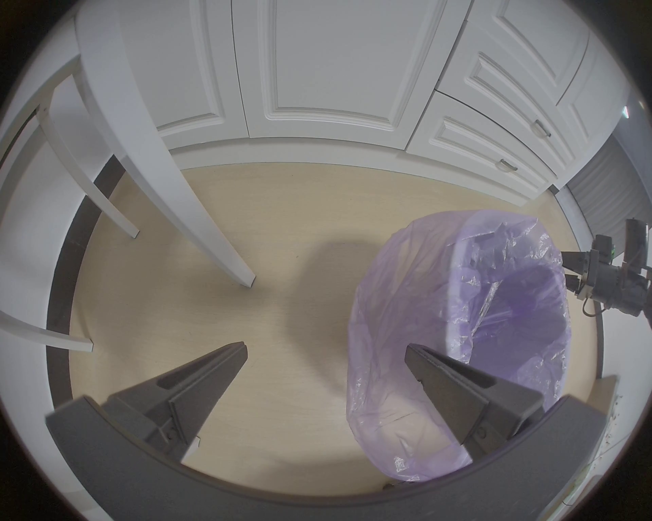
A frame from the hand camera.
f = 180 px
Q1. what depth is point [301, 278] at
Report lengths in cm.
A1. about 32.7 centimeters

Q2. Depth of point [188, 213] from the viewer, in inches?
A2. about 4.9 inches

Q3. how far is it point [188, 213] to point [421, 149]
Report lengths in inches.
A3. about 21.2 inches

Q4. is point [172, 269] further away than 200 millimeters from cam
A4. yes

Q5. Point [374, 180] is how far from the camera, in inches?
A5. about 18.1 inches

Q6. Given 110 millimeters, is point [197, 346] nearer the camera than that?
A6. no

